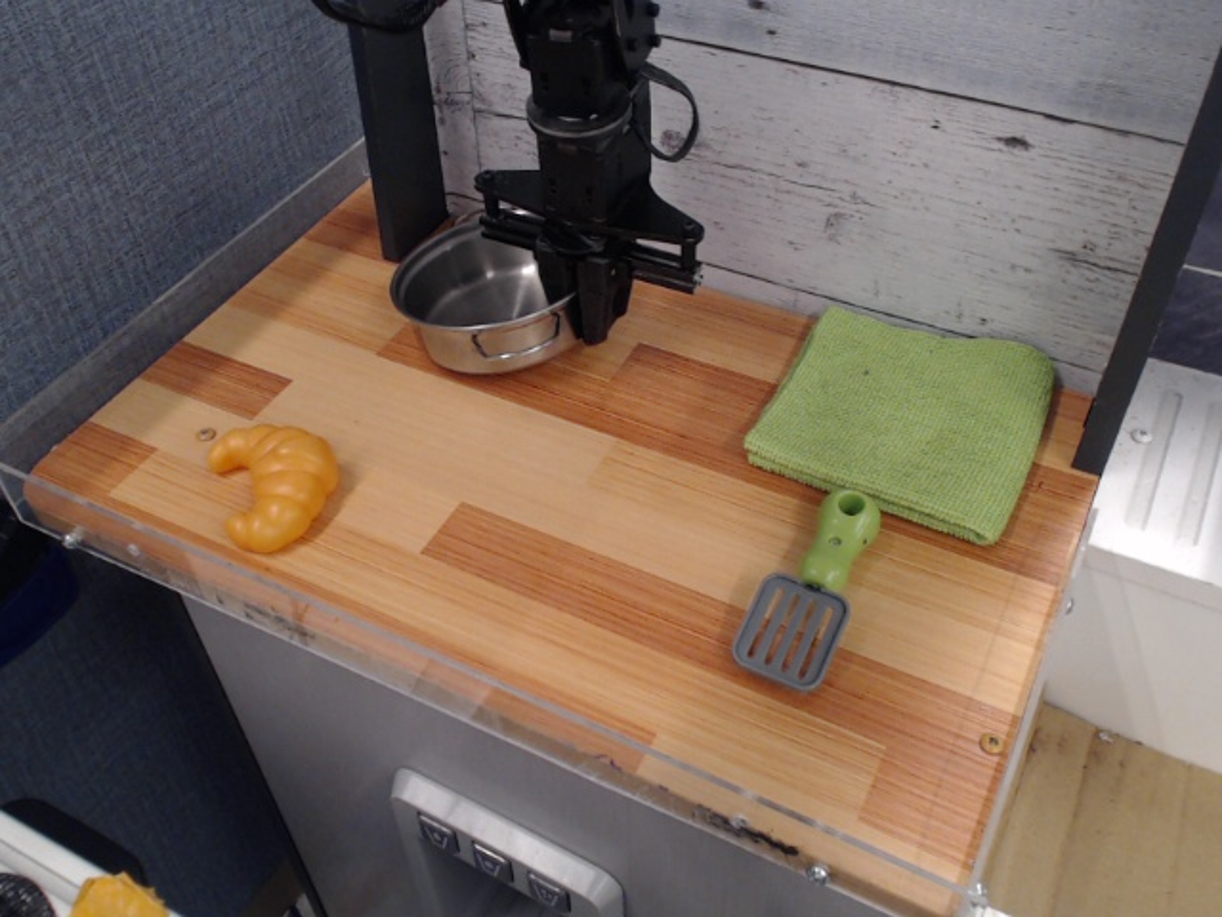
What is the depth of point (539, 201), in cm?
47.6
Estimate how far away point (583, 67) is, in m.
0.41
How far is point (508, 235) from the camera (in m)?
0.50
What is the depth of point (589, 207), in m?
0.46
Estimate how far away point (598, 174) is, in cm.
44.6
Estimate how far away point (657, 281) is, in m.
0.48
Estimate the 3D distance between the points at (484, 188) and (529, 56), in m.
0.07
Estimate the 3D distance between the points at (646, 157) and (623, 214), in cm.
3.2
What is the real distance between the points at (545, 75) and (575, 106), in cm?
1.5
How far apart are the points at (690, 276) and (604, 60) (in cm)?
9.5
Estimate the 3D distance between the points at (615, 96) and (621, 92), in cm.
0.8
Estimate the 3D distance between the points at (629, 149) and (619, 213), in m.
0.03
